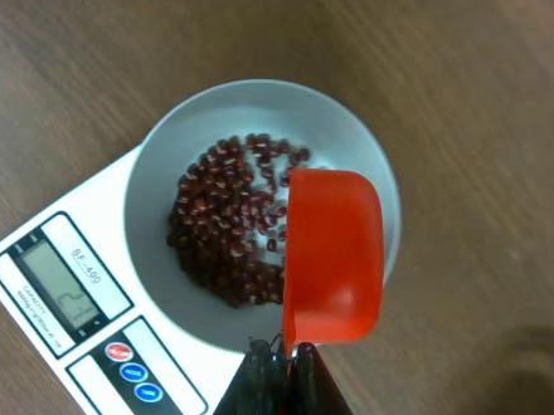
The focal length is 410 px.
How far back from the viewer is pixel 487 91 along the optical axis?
0.279 m

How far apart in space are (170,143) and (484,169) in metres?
0.211

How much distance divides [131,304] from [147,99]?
0.413 ft

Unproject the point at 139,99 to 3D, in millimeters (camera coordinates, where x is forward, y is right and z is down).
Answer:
(260, -86, -67)

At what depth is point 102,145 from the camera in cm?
25.7

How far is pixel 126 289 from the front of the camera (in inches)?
9.19

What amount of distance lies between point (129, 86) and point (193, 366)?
175 millimetres

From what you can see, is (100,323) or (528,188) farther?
(528,188)

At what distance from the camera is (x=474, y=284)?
0.273m

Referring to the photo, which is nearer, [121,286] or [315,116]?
[315,116]

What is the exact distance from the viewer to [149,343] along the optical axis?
234mm

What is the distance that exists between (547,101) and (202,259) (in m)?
0.262

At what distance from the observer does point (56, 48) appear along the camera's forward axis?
0.257 meters

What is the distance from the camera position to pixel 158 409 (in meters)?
0.235

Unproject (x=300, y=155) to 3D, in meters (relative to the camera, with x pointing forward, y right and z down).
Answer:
(0.221, 0.013, -0.028)

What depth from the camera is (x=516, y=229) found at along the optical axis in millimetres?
277

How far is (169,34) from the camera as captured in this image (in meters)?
0.263

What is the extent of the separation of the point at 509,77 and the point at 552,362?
0.203 meters

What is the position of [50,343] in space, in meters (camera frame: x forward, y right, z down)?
(0.235, -0.129, 0.078)

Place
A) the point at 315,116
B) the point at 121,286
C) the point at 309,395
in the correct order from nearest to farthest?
1. the point at 309,395
2. the point at 315,116
3. the point at 121,286

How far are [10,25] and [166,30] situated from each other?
9.4 centimetres

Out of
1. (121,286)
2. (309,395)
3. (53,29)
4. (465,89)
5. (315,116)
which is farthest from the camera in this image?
(465,89)
